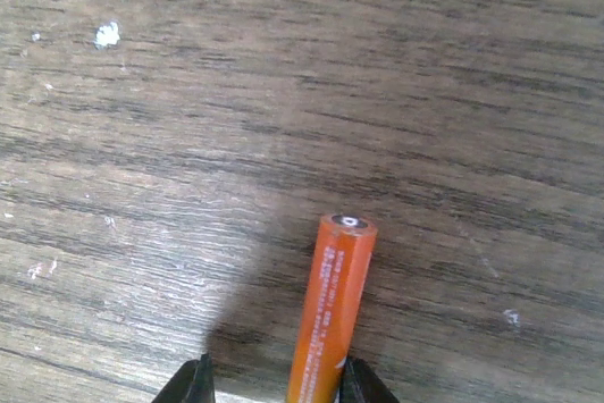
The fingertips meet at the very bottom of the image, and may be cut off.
Q: Could you tell me how far to the left or right the orange-red cylindrical battery seen at (347, 237) is from the fingers, in millimetres?
A: Right: 9 mm.
